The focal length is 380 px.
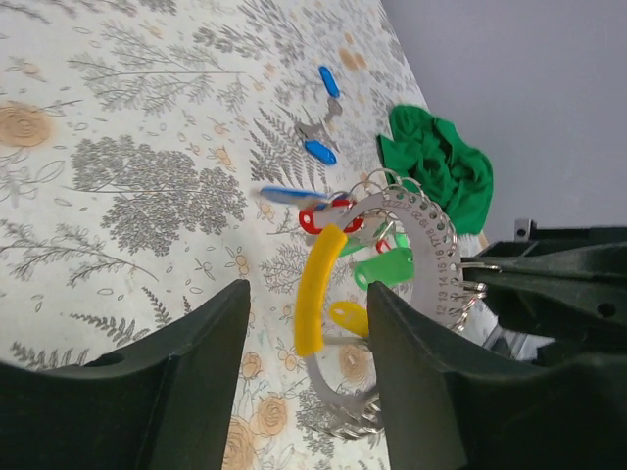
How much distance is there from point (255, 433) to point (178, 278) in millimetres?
119

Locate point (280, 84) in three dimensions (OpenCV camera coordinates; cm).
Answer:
(-3.9, -17.3, 42.2)

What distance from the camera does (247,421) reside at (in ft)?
0.856

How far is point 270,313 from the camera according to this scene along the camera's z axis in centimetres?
30.7

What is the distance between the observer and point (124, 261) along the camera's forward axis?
0.784 feet

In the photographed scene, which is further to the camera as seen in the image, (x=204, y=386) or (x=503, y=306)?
(x=503, y=306)

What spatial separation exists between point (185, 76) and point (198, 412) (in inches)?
12.37

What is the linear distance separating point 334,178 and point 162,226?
0.726 ft

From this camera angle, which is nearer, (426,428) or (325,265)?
(426,428)

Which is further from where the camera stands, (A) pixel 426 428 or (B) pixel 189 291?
(B) pixel 189 291

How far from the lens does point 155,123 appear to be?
0.289m

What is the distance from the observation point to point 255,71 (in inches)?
15.63

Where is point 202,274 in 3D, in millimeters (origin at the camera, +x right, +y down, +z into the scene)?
(-82, 25, 275)

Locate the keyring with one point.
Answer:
[431,246]

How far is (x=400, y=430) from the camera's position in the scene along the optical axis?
9.5 cm

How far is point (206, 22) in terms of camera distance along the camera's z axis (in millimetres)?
370

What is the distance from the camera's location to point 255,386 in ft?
0.901

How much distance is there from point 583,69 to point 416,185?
1.255ft
